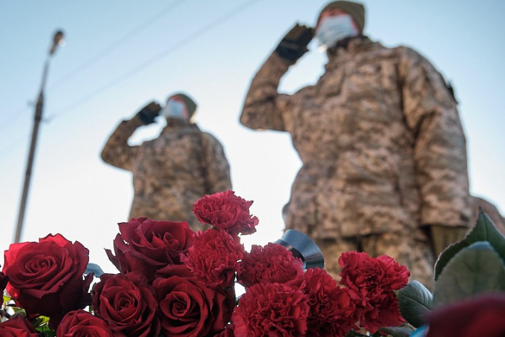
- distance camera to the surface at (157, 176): 10.6ft
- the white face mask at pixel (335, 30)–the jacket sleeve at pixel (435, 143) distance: 1.9ft
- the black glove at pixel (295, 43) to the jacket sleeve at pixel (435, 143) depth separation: 1.7ft
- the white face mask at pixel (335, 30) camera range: 8.2ft
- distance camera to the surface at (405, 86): 7.4ft
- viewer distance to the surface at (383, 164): 7.1ft
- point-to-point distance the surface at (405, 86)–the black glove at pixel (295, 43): 1.7ft
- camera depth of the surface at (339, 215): 7.0ft
